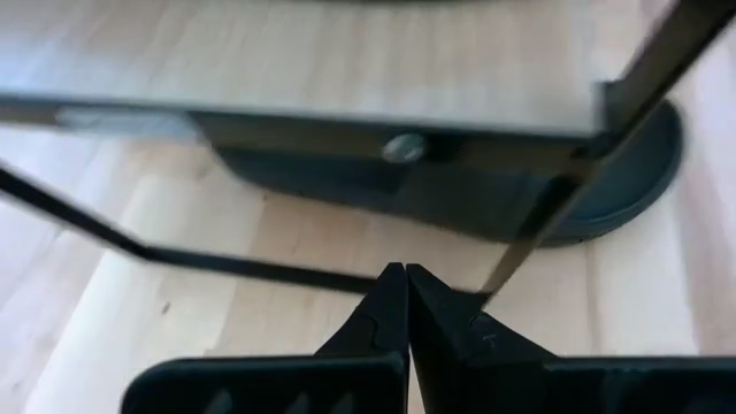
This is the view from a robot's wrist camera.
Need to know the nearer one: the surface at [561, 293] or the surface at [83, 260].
surface at [561, 293]
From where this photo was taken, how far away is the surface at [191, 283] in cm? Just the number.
22.0
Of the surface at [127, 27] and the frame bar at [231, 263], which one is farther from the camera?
frame bar at [231, 263]
